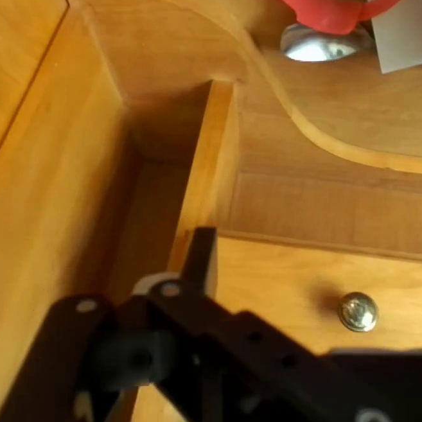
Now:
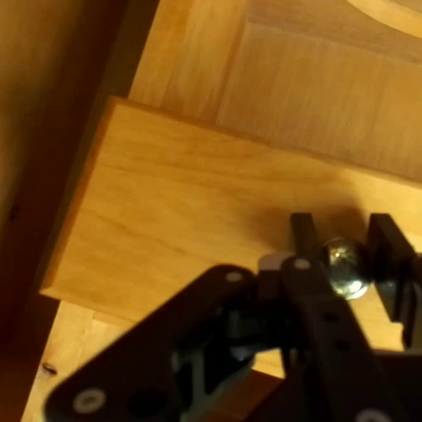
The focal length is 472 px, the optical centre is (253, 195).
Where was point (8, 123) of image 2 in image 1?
[67, 261]
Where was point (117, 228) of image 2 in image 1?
hidden
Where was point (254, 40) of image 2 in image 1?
[247, 185]
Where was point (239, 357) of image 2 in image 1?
on the gripper
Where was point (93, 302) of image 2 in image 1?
hidden
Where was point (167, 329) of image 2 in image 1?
on the gripper
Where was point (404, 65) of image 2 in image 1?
[366, 190]
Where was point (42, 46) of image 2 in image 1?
[91, 200]
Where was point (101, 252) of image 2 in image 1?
hidden
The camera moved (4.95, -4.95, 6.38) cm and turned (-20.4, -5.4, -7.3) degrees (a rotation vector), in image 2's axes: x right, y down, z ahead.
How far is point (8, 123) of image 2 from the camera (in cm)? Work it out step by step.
In image 1: (67, 261)
Lens distortion: small
With the camera's turn undone = (67, 261) rotated by (20.4, 5.4, 7.3) degrees = (117, 70)
Parallax in x = 117 - 8 = 109 px
Pixels from centre = 117 - 253 = -136 px
Depth = (focal length · move right - pixels from centre · move ahead) / parallax = (472 · 4.95 - (-136) · 6.38) / 109 = (2336.4 - (-867.68)) / 109 = 3204.08 / 109 = 29.4 cm
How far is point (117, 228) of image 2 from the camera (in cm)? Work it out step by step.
In image 1: hidden, so can't triangulate
Estimated depth ≈ 18.1 cm
